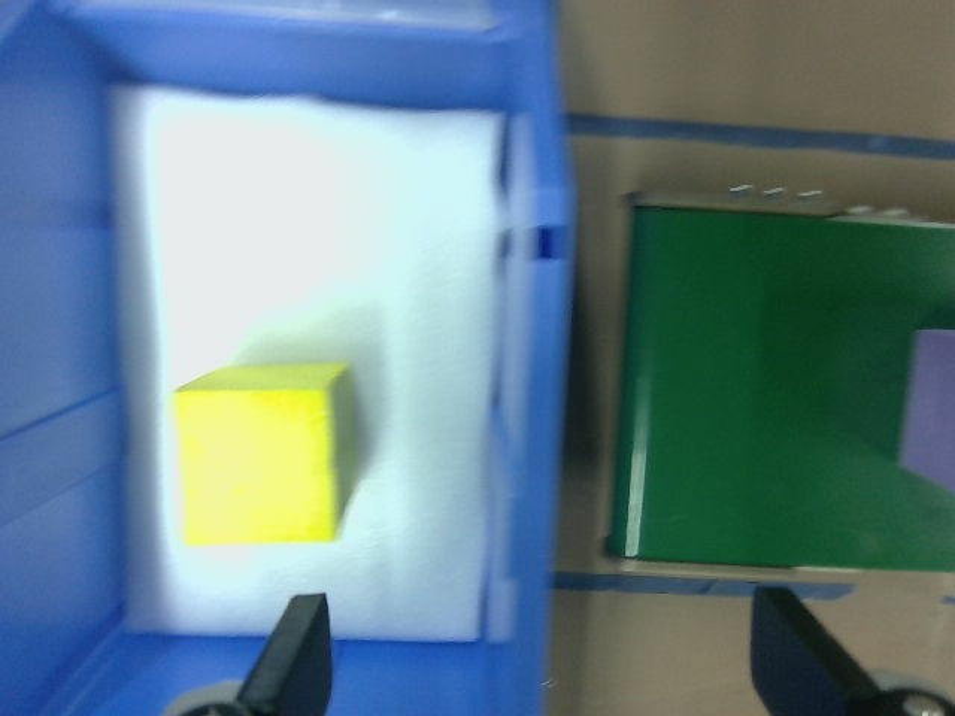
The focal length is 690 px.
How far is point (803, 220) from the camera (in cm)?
27.1
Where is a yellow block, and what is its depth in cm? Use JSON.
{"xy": [266, 431], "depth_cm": 26.0}
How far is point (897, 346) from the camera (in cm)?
28.0
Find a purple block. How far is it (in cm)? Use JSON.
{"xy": [930, 409], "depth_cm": 28.1}
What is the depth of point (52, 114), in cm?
26.1
